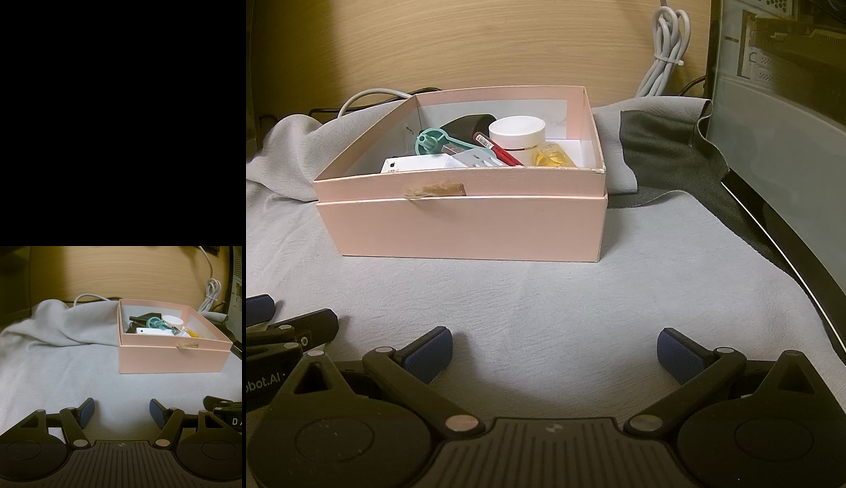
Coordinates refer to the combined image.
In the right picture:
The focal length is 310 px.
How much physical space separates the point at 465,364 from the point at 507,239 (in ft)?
0.263

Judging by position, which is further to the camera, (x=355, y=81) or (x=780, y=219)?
(x=355, y=81)

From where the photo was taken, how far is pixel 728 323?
0.498 ft

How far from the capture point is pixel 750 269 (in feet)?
0.610

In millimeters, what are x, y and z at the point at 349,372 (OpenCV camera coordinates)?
(-56, 36, 70)

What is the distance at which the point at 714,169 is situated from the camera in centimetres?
27.4

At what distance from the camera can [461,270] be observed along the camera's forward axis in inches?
7.70

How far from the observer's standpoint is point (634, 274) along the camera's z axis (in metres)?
0.191

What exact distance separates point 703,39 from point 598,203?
33.3 cm

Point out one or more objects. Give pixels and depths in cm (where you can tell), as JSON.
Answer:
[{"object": "small amber bottle", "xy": [551, 156]}, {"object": "red pen", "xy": [496, 150]}, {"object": "open pink cardboard box", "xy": [466, 229], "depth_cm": 18.6}, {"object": "white flat carton", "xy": [411, 165]}, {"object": "white-lidded round jar", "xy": [517, 135], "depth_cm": 26.0}]

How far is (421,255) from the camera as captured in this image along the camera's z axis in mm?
201

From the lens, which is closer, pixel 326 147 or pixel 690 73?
pixel 326 147

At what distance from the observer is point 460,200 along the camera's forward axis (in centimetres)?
17.3

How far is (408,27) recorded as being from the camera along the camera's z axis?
0.309m

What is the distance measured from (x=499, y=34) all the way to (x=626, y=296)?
34.6cm

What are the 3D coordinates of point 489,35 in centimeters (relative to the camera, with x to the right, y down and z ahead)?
(-7.2, -26.4, 32.4)

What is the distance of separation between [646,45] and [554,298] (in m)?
0.345

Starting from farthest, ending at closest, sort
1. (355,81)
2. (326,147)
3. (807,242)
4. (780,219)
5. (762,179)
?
(355,81), (326,147), (762,179), (780,219), (807,242)
